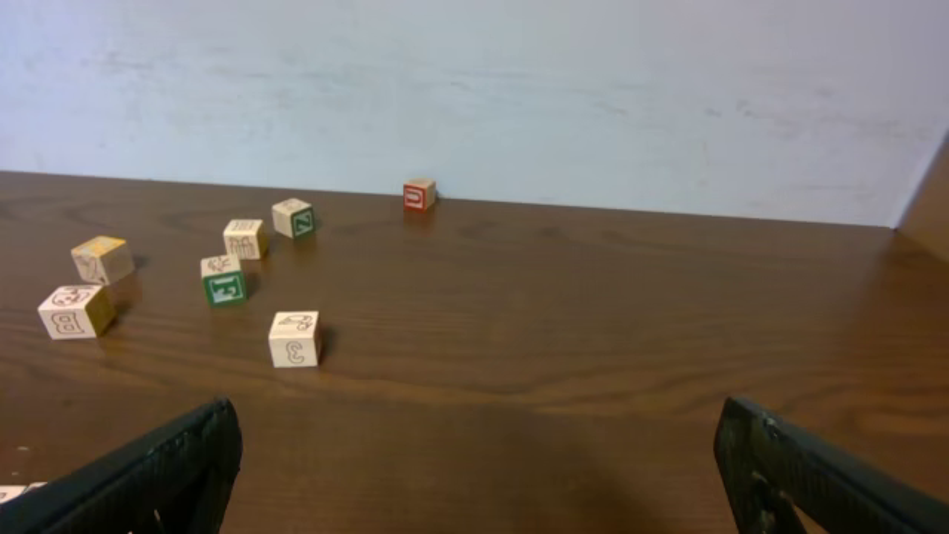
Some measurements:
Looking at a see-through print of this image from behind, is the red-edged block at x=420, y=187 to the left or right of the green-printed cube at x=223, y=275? left
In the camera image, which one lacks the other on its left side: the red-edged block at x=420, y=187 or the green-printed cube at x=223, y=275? the green-printed cube
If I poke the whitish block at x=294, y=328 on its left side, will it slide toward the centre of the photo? yes
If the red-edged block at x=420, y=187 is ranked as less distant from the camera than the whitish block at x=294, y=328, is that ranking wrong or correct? wrong
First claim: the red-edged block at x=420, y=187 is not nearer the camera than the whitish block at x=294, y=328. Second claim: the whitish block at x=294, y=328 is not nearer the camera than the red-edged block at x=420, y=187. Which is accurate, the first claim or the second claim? the first claim
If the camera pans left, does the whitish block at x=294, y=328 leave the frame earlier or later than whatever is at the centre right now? later
